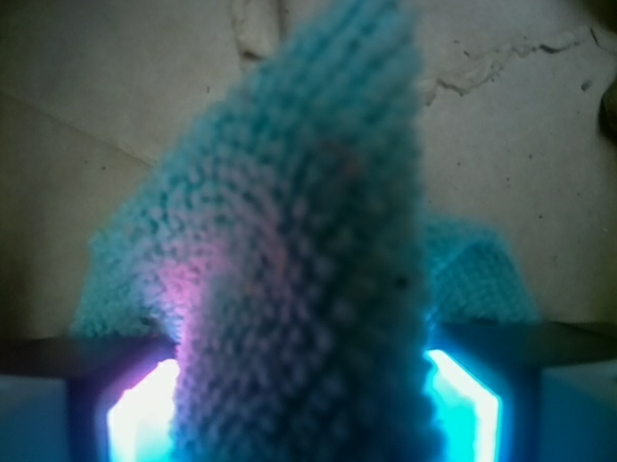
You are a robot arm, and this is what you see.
How far from the camera would you say the spot at (439, 241) is? Round it. Tell me briefly. Roughly 7 cm from the viewpoint.
At what distance from the camera does the spot at (505, 245) appear? Round it. Answer in a sentence. It's about 7 cm away.
How far into the scene is the spot at (219, 99), counting from the camera? Round it. Tell me briefly. Roughly 7 cm.
Is the spot at (204, 63) nearer than 10 cm to the camera or not? Return a boolean. True
Quick one: depth of the spot at (528, 272)? Round it. Answer in a sentence. It's 7 cm away.
how far the spot at (470, 246) from the spot at (543, 319)
Round it. Answer in a sentence. The distance is about 2 cm.
How far is the spot at (543, 319) from me, looking through this camera? Round it. Answer in a sentence. It's 7 cm away.
Depth reading at the spot at (470, 246)? Round it. Tell me briefly. Close to 7 cm.
